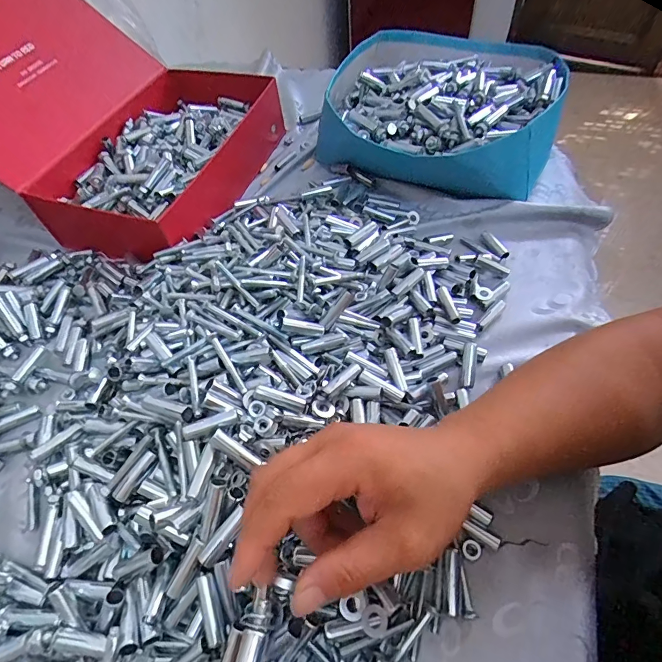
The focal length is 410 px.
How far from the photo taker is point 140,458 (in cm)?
30.1

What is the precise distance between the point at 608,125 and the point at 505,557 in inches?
88.81

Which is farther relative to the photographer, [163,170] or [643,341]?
[163,170]

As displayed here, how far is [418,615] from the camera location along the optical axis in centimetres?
26.2

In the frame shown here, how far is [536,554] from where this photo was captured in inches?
11.21

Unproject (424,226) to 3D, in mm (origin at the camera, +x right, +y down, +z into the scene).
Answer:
(106, -119, 466)

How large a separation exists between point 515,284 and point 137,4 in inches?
46.58

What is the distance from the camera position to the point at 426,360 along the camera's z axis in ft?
1.214

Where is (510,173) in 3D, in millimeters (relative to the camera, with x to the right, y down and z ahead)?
(201, -177, 457)

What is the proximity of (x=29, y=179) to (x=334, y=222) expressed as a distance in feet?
1.121

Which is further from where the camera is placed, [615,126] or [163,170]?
[615,126]

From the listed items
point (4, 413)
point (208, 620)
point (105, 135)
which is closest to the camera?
point (208, 620)

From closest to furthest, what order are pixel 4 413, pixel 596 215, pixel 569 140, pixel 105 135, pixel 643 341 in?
pixel 643 341 → pixel 4 413 → pixel 596 215 → pixel 105 135 → pixel 569 140

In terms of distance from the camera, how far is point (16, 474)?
1.128 feet

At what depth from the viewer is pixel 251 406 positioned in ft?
0.999

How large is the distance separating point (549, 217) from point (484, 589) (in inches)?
15.09

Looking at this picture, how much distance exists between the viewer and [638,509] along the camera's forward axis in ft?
1.409

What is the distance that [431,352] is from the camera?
14.73 inches

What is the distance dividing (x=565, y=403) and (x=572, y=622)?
0.463 ft

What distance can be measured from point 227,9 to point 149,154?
0.816 m

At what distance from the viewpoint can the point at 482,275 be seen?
0.431 m

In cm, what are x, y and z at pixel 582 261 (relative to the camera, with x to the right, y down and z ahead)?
(27.3, -7.5, 44.3)

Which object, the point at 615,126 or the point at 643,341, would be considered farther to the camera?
the point at 615,126
